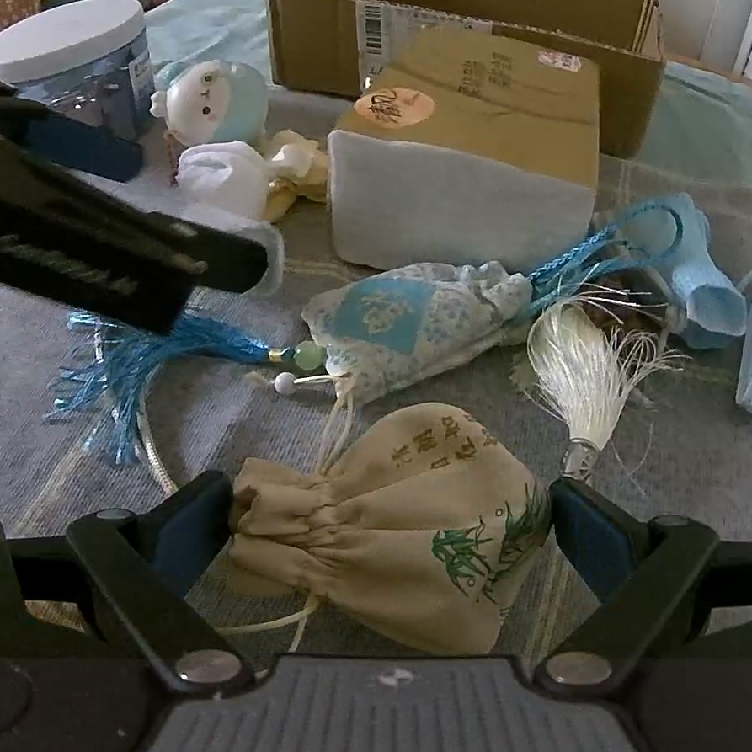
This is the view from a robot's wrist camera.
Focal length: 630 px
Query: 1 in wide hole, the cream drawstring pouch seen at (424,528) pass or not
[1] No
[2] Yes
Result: 1
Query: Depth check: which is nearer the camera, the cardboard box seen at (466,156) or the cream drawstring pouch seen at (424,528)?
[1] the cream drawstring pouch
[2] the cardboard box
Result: 1
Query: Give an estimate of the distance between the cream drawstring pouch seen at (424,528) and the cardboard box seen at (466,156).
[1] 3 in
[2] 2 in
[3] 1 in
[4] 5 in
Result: 4
